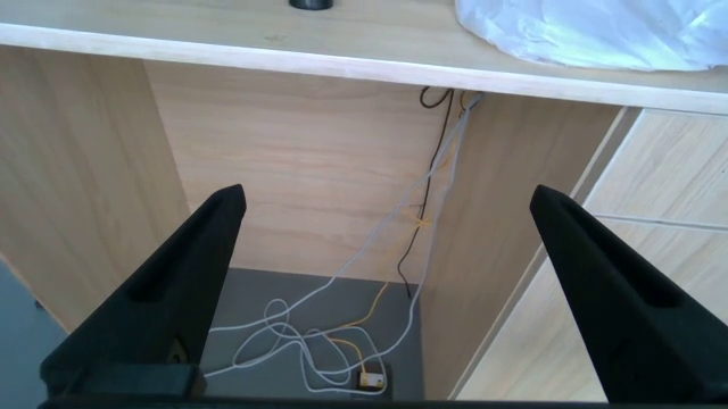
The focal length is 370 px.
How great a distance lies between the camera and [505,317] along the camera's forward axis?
0.588 m

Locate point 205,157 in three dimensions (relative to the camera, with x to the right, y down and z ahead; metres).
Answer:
(-0.432, -0.134, 1.012)

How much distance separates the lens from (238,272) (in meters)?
1.322

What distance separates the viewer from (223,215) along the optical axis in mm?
114

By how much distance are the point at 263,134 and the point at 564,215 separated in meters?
0.921

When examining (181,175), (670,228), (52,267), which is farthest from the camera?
(181,175)

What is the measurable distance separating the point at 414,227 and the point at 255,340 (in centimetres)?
60.5

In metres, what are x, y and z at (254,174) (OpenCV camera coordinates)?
(-0.309, -0.091, 1.045)

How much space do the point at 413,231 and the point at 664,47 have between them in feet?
2.892

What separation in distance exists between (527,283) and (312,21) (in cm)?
42.9

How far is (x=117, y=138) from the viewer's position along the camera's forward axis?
788mm

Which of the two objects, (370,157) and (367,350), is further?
(367,350)

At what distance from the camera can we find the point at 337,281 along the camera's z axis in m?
1.311

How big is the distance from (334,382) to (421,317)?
342mm

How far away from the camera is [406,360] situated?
3.763 feet

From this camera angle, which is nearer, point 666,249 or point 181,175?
point 666,249

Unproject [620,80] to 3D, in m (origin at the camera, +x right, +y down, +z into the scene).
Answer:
(0.217, -0.108, 0.322)

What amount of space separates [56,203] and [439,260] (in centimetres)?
85.5

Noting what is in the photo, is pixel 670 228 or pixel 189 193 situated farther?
pixel 189 193

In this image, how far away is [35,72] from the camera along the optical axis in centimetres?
58.8

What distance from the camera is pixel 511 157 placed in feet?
2.011

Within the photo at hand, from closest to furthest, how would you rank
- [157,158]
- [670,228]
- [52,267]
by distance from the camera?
[670,228] → [52,267] → [157,158]

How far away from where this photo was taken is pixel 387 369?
3.697 feet
